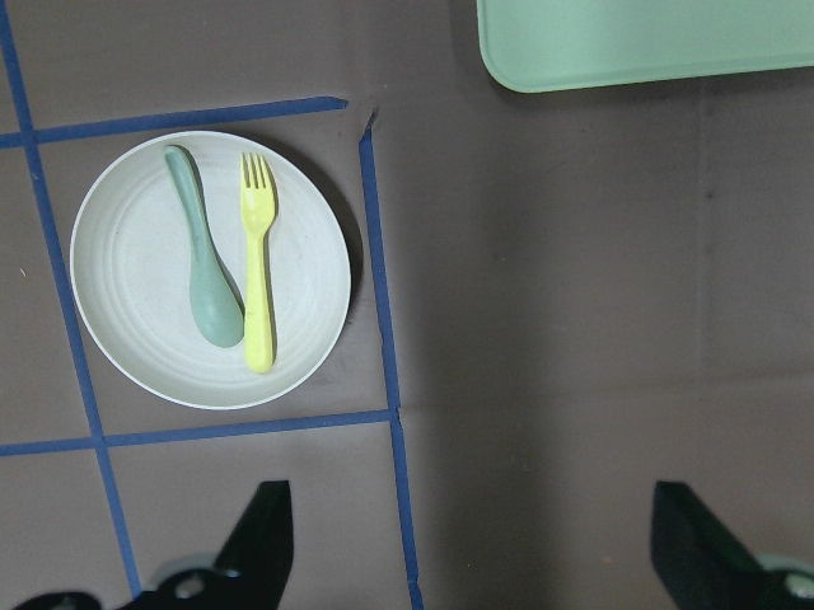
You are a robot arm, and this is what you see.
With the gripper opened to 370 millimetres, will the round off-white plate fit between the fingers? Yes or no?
yes

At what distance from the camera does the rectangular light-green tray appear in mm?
Approximately 400 millimetres.

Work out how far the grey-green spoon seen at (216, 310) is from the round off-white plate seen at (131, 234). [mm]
About 82 millimetres, straight-line.

